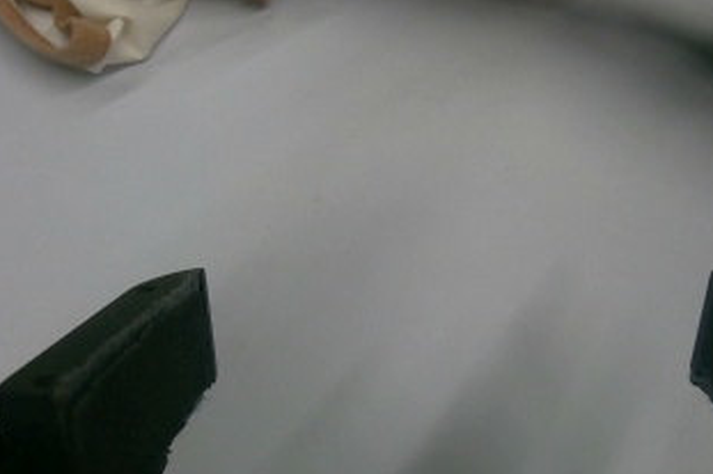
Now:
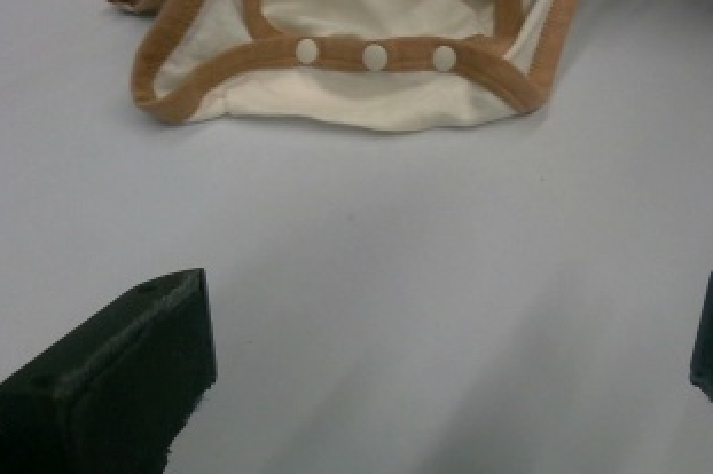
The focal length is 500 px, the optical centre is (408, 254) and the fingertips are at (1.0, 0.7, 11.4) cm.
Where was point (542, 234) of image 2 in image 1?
[524, 229]
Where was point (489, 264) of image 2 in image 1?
[471, 258]
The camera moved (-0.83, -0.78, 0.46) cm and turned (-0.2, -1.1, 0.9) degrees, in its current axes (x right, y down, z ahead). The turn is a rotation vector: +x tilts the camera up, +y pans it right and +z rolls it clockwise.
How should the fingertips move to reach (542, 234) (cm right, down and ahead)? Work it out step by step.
Same point in image 1: (524, 229)
Lens distortion: small
With the camera's turn undone = (524, 229) rotated by (0.2, 1.1, -0.9) degrees = (534, 225)
Disparity in y = 225 - 234 = -9 px, too small to triangulate
Depth ≈ 17.4 cm
Right of the camera = (x - centre x) · depth / focal length = (542 - 408) · 17.4 / 500 = 4.7 cm
Down from the camera = (y - centre y) · depth / focal length = (234 - 254) · 17.4 / 500 = -0.7 cm
From the fingertips = (right, down, depth) - fingertips = (4.7, -0.7, 17.4) - (1.0, 0.7, 11.4) = (3.7, -1.4, 6.0) cm
Between the fingers? no
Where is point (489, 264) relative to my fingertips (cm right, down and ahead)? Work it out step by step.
Same point in image 1: (471, 258)
Lens distortion: small
With the camera's turn undone = (471, 258) rotated by (0.2, 1.1, -0.9) degrees = (481, 255)
Disparity in y = 255 - 264 = -9 px, too small to triangulate
Depth ≈ 16.5 cm
Right of the camera = (x - centre x) · depth / focal length = (489 - 408) · 16.5 / 500 = 2.7 cm
Down from the camera = (y - centre y) · depth / focal length = (264 - 254) · 16.5 / 500 = 0.3 cm
From the fingertips = (right, down, depth) - fingertips = (2.7, 0.3, 16.5) - (1.0, 0.7, 11.4) = (1.7, -0.4, 5.1) cm
Between the fingers? no
